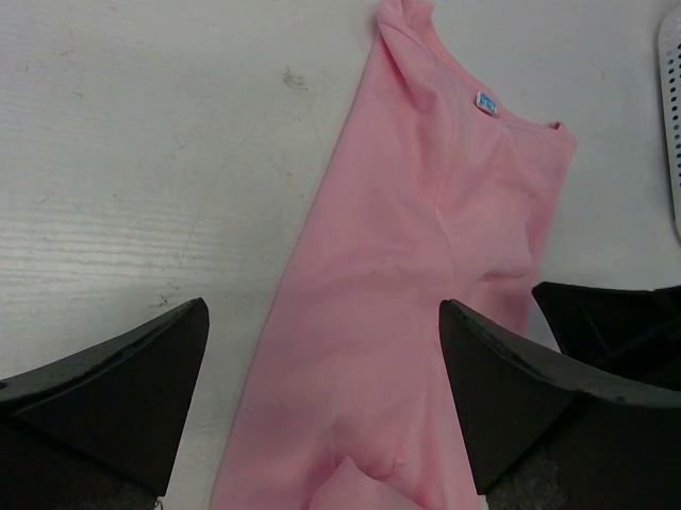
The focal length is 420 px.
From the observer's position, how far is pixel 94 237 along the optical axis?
0.751 ft

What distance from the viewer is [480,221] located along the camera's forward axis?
356 millimetres

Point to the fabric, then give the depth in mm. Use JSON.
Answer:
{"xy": [321, 308], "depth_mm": 286}

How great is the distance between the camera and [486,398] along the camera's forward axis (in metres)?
0.103

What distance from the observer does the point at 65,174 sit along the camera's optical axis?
225mm

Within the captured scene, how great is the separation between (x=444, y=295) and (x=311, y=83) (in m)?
0.189

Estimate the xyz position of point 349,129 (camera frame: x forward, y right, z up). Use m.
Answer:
(0.304, 0.008, 0.095)

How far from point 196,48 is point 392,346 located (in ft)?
0.788

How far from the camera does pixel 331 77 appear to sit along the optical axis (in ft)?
0.987

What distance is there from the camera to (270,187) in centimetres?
27.6

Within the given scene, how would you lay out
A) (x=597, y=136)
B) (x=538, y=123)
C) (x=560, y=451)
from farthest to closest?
(x=597, y=136)
(x=538, y=123)
(x=560, y=451)

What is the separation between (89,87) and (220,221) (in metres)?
0.103

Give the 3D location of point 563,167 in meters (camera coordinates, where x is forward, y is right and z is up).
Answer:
(0.408, 0.221, 0.091)

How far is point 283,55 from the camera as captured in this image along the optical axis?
0.937 feet

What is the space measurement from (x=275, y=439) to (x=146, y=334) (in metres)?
0.186

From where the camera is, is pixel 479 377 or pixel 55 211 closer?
pixel 479 377

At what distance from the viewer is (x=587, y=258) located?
418 millimetres

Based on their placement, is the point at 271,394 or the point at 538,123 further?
the point at 538,123
